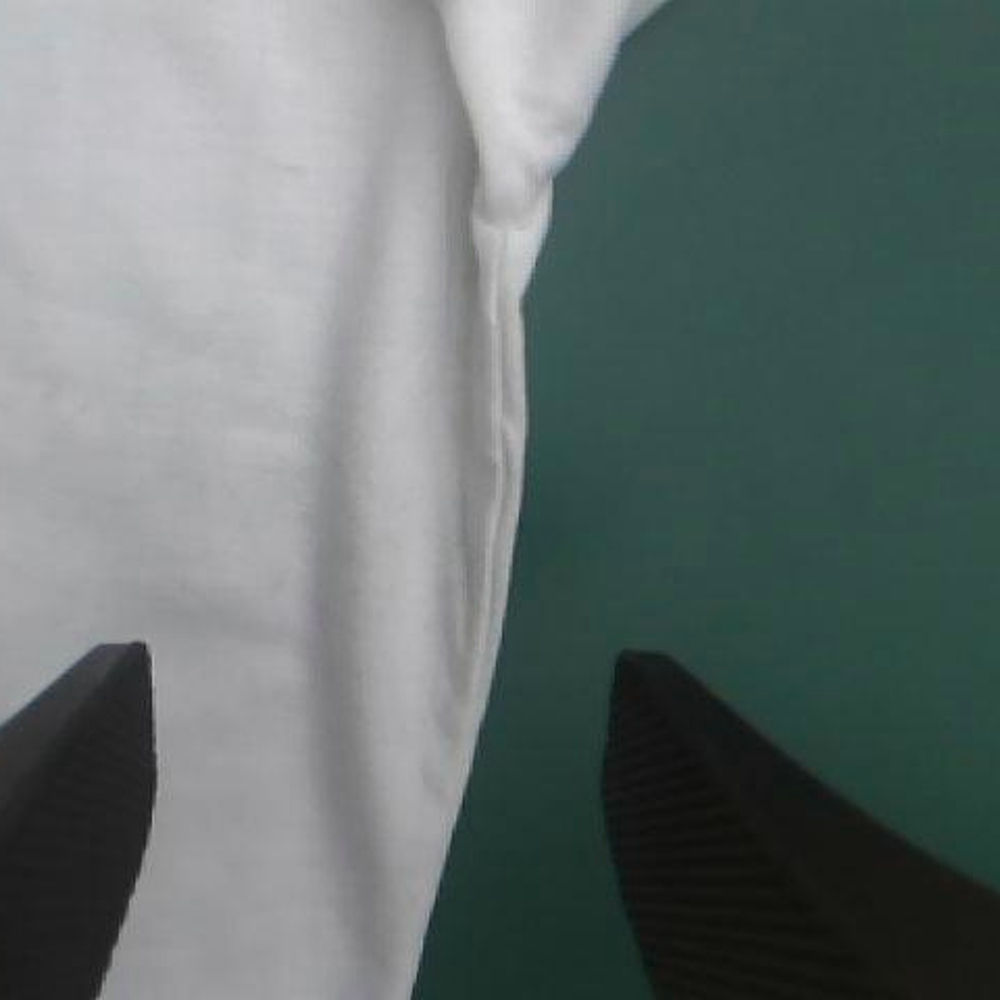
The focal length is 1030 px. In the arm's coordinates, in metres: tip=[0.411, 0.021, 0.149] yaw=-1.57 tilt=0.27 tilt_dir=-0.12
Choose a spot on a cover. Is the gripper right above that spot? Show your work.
Cover: at (405, 459)
Where the gripper would land: (364, 589)
Gap right in the image ≈ 0.007 m
Gap up in the image ≈ 0.024 m
Image right, in the arm's axes = (cos(yaw), sin(yaw)) = (cos(-1.57), sin(-1.57)) = (0.001, -1.000)
Image up, in the arm's axes = (-sin(yaw), cos(yaw)) = (1.000, 0.001)
Move = gap right × image right + gap up × image up = 0.007 × (0.001, -1.000) + 0.024 × (1.000, 0.001) = (0.024, -0.007) m
Target = tip + move = (0.411, 0.021) + (0.024, -0.007) = (0.435, 0.014) m
Length of the move = √(0.024² + (-0.007)²) = 0.025 m
Lined up (within 0.02 m)? 0.025 ≥ 0.02, so no
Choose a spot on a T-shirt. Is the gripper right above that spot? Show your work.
T-shirt: at (82, 315)
Where the gripper would land: (364, 589)
Gap right in the image ≈ -0.051 m
Gap up in the image ≈ 0.049 m
Image right, in the arm's axes = (cos(yaw), sin(yaw)) = (cos(-1.57), sin(-1.57)) = (0.001, -1.000)
Image up, in the arm's axes = (-sin(yaw), cos(yaw)) = (1.000, 0.001)
Move = gap right × image right + gap up × image up = -0.051 × (0.001, -1.000) + 0.049 × (1.000, 0.001) = (0.049, 0.051) m
Target = tip + move = (0.411, 0.021) + (0.049, 0.051) = (0.460, 0.072) m
Length of the move = √(0.049² + 0.051²) = 0.071 m
Lined up (within 0.02 m)? 0.071 ≥ 0.02, so no
